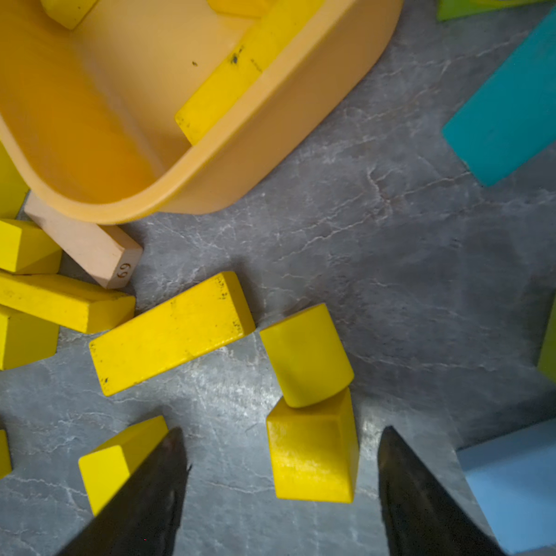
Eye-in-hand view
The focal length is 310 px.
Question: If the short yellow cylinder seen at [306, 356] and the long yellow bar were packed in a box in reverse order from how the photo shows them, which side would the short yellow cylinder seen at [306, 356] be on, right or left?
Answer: left

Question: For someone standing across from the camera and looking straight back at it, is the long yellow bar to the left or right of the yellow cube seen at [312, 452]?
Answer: right

